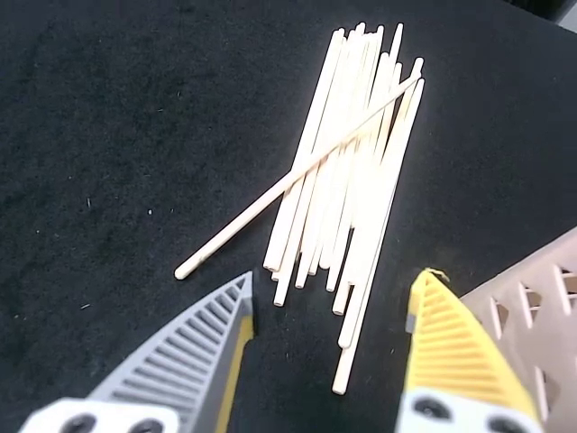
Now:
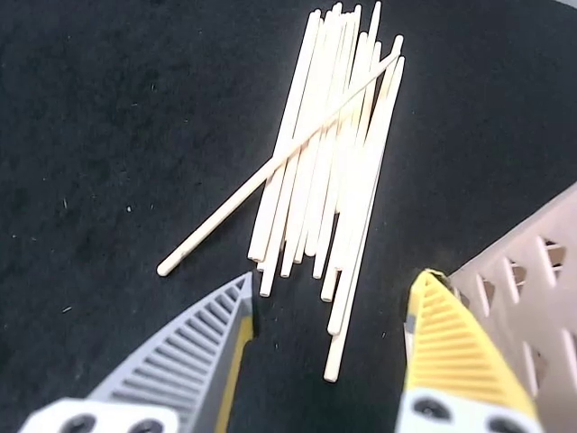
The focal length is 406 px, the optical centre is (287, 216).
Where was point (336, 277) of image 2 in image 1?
[349, 291]
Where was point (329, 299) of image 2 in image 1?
[341, 312]
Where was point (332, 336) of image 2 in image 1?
[342, 348]
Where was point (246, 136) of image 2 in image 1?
[266, 147]
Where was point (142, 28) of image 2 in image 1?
[171, 36]
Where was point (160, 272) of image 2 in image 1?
[177, 276]
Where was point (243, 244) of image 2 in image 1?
[260, 253]
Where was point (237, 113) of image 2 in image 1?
[259, 124]
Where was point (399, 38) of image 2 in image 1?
[419, 60]
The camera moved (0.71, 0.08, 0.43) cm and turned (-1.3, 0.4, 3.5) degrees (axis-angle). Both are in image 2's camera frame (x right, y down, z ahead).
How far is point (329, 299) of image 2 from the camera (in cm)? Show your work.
In image 1: (341, 312)
Lens distortion: small
Without the rotation = (341, 312) rotated by (1.3, -0.4, -3.5) degrees = (343, 299)
Parallax in x = 343 - 329 = 14 px
Pixels from centre = 343 - 287 = 56 px
Depth = (focal length * move right - pixels from centre * move ahead) / parallax = (406 * 0.71 - 56 * 0.43) / 14 = (288.26 - 24.08) / 14 = 264.18 / 14 = 18.9 cm
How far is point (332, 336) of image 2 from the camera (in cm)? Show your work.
In image 1: (342, 348)
Lens distortion: small
Without the rotation = (342, 348) rotated by (1.3, -0.4, -3.5) degrees = (346, 334)
Parallax in x = 346 - 332 = 14 px
Pixels from centre = 346 - 287 = 59 px
Depth = (focal length * move right - pixels from centre * move ahead) / parallax = (406 * 0.71 - 59 * 0.43) / 14 = (288.26 - 25.37) / 14 = 262.89 / 14 = 18.8 cm
